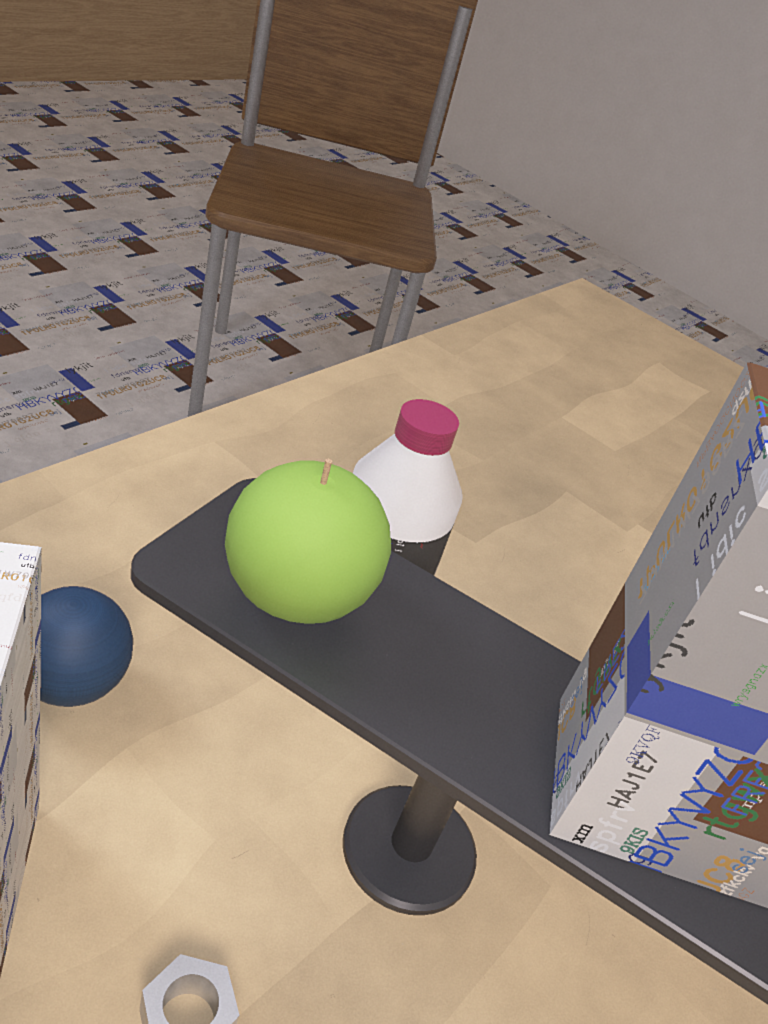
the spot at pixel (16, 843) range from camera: 0.34 metres.
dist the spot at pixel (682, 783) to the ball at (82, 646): 0.26 metres.
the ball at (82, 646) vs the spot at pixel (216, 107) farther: The spot at pixel (216, 107).
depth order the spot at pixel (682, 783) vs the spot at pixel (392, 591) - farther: The spot at pixel (392, 591).
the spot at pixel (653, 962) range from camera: 0.42 metres.
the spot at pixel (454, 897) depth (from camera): 0.41 metres.
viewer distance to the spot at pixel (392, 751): 0.33 metres.
